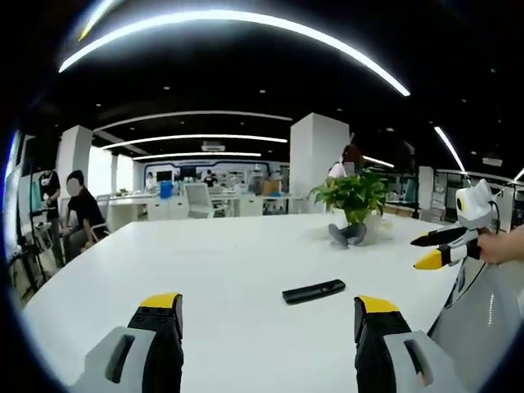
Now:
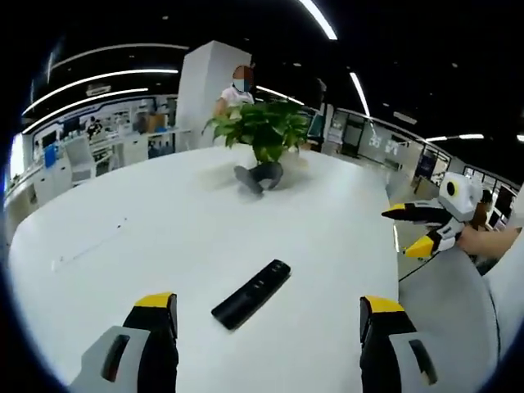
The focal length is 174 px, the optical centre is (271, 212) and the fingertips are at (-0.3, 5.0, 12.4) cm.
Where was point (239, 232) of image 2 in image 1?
[321, 264]
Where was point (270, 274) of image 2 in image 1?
[330, 284]
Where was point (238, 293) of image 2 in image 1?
[305, 287]
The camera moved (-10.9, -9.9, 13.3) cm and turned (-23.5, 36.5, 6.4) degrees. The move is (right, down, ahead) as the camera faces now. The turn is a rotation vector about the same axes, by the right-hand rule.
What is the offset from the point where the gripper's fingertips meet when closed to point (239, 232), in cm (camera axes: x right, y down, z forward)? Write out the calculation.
Match in image 1: (321, 264)
Lens distortion: too large to triangulate
Depth by eye: about 37.0 cm
Right of the camera: about -7.0 cm
Down from the camera: about 4.3 cm
Offset = (right, down, depth) - fingertips = (-7.0, 4.3, 37.0) - (-0.3, 5.0, 12.4) = (-6.7, -0.7, 24.6) cm
If I closed now, would that point be between the fingertips? no
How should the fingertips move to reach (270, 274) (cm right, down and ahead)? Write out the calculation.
Match in image 1: (330, 284)
Lens distortion: too large to triangulate
Depth by eye: about 26.6 cm
Right of the camera: about -0.2 cm
Down from the camera: about 10.0 cm
Offset = (right, down, depth) - fingertips = (-0.2, 10.0, 26.6) - (-0.3, 5.0, 12.4) = (0.1, 5.0, 14.2) cm
If I closed now, would that point be between the fingertips? no
